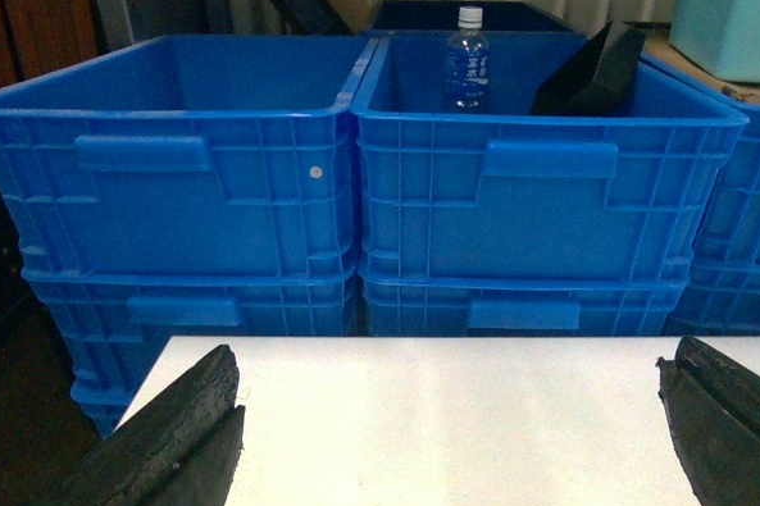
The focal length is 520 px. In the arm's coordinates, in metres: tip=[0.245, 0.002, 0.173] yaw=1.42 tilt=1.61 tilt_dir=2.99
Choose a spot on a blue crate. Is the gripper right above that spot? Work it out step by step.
Blue crate: at (499, 194)
Going straight down, the gripper lands: below the picture
Error right in the picture ≈ 0.069 m
Error up in the picture ≈ 0.325 m
Picture right, in the arm's axes = (cos(yaw), sin(yaw)) = (cos(1.42), sin(1.42)) = (0.150, 0.989)
Picture up, in the arm's axes = (-sin(yaw), cos(yaw)) = (-0.989, 0.150)
Move = error right · picture right + error up · picture up = 0.069 · (0.150, 0.989) + 0.325 · (-0.989, 0.150) = (-0.311, 0.117) m
Goal = tip + move = (0.245, 0.002) + (-0.311, 0.117) = (-0.066, 0.119) m
Length of the move = √((-0.311)² + 0.117²) = 0.332 m
Lined up (within 0.02 m)? 0.332 ≥ 0.02, so no
